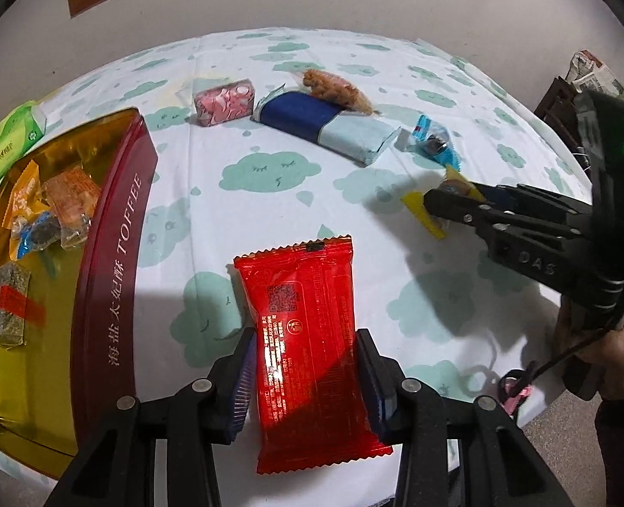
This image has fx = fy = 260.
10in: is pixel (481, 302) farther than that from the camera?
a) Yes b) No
b)
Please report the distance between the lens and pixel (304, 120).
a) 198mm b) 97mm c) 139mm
a)
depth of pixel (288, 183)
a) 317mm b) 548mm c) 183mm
c)
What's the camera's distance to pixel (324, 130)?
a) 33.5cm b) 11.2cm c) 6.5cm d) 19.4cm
d)
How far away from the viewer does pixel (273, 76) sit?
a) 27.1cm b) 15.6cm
a)
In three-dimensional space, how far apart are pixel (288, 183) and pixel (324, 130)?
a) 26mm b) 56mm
b)
